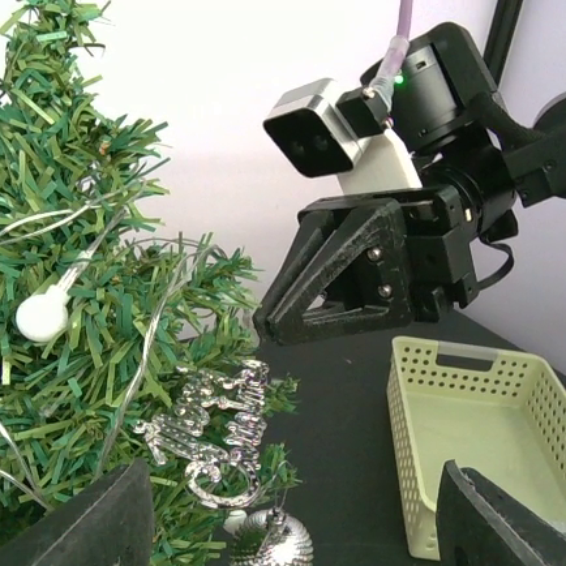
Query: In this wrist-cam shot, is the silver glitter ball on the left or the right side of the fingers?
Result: left
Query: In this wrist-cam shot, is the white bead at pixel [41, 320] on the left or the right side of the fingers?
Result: left
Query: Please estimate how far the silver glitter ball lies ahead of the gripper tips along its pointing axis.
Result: 0.119 m
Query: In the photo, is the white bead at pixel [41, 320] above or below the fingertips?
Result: above
